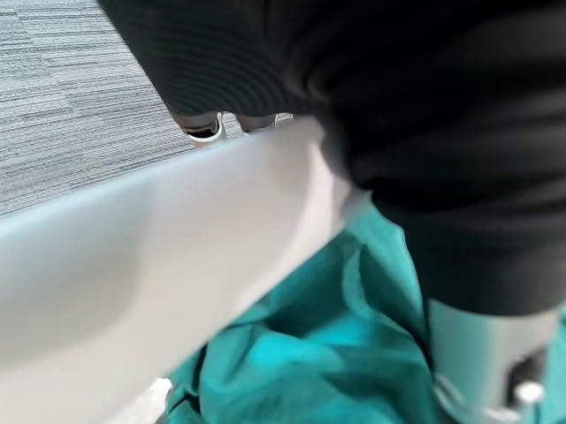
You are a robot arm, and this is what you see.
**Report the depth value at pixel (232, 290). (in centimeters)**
6.4

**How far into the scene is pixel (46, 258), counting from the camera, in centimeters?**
4.5

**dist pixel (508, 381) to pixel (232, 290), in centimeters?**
6.5

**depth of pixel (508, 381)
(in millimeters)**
60

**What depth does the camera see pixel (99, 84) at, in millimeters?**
575

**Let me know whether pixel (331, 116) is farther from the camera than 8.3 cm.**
no

